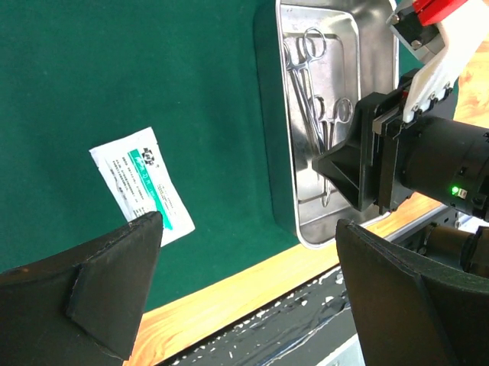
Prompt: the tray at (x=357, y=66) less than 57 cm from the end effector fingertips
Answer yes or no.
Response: Yes.

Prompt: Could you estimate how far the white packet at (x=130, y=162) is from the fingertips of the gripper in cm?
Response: 12.2

